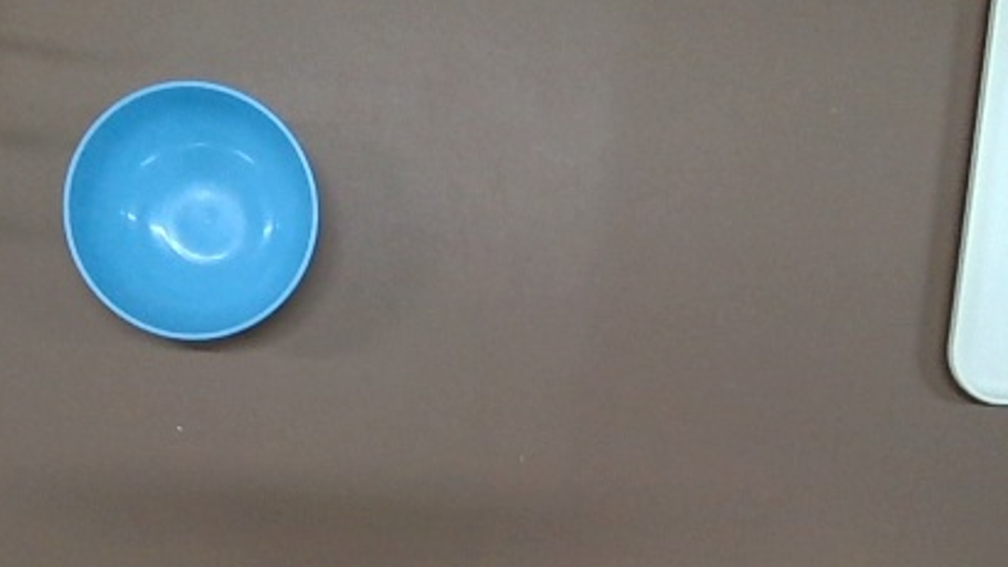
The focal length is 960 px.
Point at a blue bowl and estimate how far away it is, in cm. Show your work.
Position in the image: (188, 183)
Edges: (191, 82), (191, 338)
Apparent size = 338 - 82 = 256 px
Actual size ≈ 13.6 cm
Distance from the camera = focal length × actual size / apparent size = 960 × 13.6 / 256 = 51.0 cm
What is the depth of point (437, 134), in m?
0.552
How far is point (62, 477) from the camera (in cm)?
57.4
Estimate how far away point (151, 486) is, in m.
0.576
